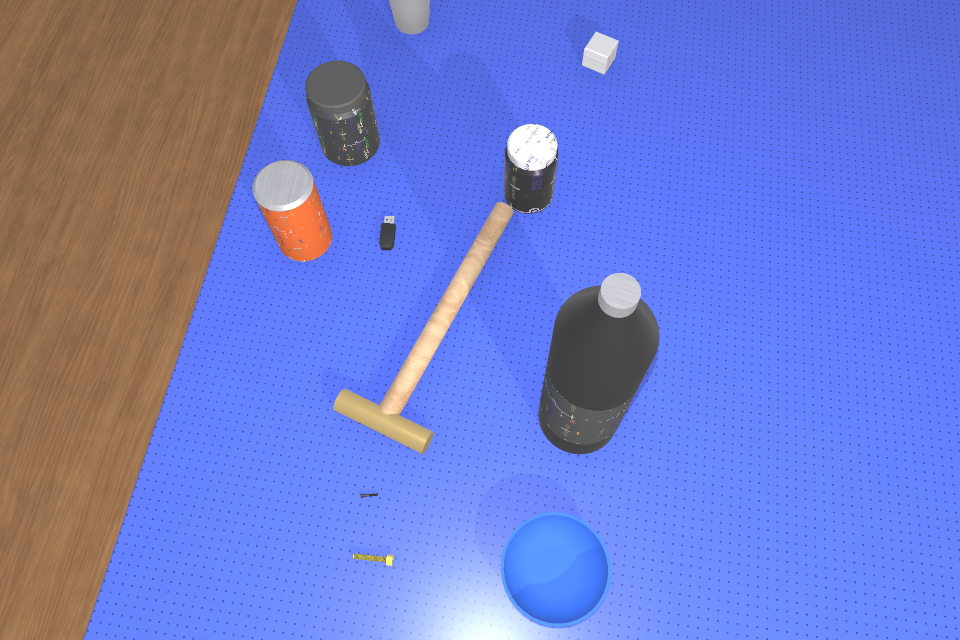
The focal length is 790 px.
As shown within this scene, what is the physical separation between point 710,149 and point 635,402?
362 millimetres

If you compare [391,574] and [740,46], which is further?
[740,46]

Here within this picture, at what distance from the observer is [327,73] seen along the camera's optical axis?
92.1 cm

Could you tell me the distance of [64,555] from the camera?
162.7cm

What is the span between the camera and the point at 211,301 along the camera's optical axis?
932 millimetres

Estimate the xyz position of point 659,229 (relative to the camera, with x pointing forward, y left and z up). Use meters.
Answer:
(0.965, -0.220, 0.111)

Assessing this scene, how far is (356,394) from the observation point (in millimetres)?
862

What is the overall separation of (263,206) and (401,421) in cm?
27.4

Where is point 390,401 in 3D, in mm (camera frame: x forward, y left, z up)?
(852, 97, -88)

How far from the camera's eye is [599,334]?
613mm

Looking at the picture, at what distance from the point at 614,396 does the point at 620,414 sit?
80 mm

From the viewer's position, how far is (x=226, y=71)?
214.6 cm

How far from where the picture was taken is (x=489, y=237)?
3.067 ft

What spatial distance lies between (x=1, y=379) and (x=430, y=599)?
4.735 feet

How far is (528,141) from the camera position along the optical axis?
0.891m

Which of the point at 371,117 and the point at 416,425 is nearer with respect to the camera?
the point at 416,425

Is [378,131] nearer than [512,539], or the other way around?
[512,539]
